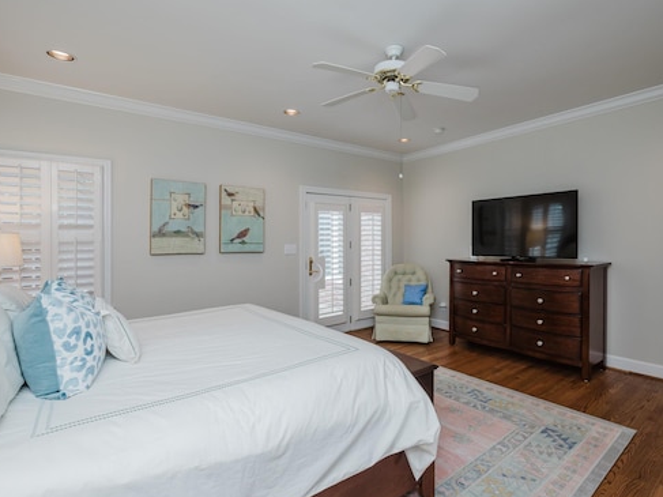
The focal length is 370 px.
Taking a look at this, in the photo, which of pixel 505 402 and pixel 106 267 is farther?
pixel 106 267

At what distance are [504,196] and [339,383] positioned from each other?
365cm

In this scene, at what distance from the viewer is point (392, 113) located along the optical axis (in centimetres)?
378

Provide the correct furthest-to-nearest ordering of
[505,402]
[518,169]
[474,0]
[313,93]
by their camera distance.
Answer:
[518,169] > [313,93] > [505,402] > [474,0]

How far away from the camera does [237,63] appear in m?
2.90

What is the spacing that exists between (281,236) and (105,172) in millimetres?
1835

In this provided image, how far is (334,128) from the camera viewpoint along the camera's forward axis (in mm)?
4402

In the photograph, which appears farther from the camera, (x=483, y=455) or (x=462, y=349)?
(x=462, y=349)

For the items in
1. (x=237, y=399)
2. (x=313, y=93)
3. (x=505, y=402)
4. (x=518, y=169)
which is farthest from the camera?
(x=518, y=169)

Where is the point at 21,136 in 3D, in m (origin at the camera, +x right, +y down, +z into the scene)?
(-2.52, -0.92, 3.38)

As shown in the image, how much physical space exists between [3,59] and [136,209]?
1.38m

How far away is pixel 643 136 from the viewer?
3163 millimetres

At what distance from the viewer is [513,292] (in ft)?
12.2

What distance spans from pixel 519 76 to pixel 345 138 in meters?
2.34

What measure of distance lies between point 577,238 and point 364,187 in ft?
9.26

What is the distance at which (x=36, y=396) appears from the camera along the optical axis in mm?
1434

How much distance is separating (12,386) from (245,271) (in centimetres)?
302

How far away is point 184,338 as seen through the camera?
2225 mm

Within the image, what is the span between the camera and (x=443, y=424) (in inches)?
98.9

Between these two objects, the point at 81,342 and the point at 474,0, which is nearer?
the point at 81,342

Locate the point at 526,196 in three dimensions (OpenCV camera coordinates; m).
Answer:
(2.15, -0.57, 3.86)

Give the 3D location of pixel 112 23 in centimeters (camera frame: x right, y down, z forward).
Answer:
(-132, -137, 246)

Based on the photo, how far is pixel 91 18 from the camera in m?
2.42
